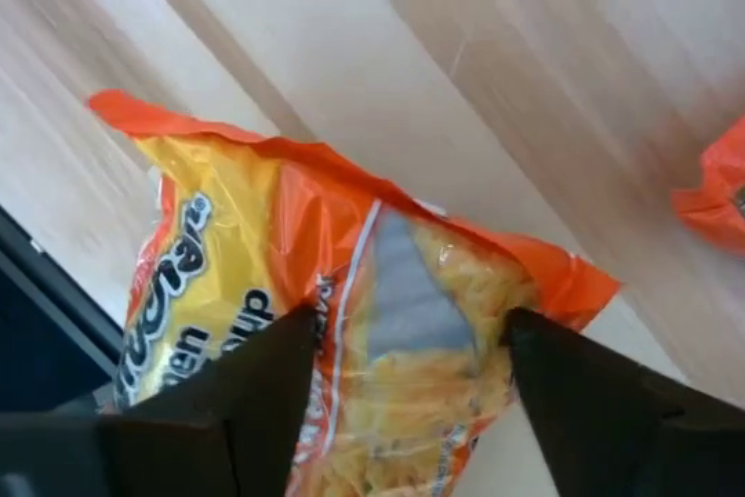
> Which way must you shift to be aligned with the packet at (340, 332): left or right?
Left
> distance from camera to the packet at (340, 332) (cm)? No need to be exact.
9 cm
